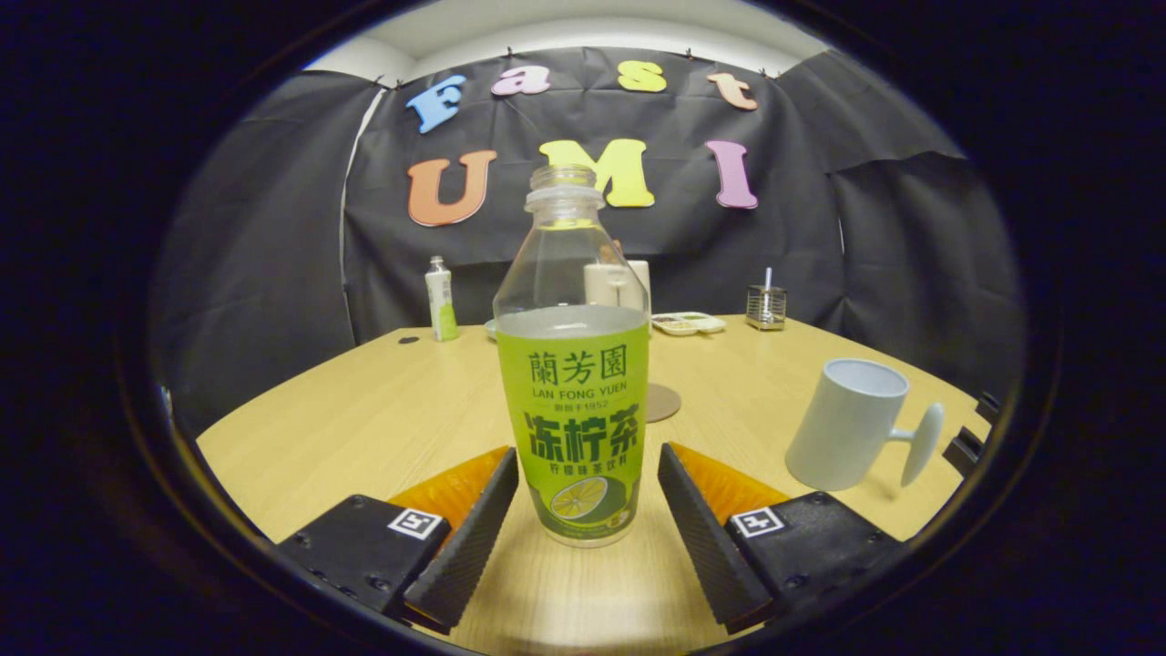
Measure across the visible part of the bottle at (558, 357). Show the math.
Physical size ≈ 5.3 cm
Endpoints: (501, 363), (646, 349)
Size in the image = √((646 - 501)² + (363 - 349)²) = 146 px
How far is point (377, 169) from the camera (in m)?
0.62
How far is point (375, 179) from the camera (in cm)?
62.9
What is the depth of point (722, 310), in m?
0.80
